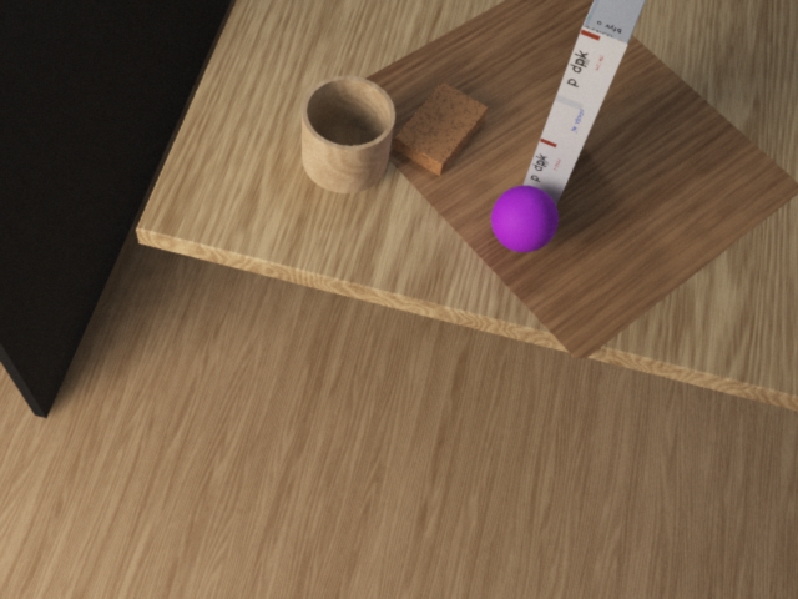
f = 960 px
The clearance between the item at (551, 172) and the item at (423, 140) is 6.9 cm.
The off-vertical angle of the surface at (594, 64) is 0 degrees.
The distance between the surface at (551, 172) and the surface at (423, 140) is 14.5 cm.
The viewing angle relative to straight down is 29 degrees.
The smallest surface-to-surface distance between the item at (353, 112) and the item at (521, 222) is 12.2 cm.
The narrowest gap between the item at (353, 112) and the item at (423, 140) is 0.8 cm.
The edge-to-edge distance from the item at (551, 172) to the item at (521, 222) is 1.0 cm.
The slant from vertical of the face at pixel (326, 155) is 0 degrees.
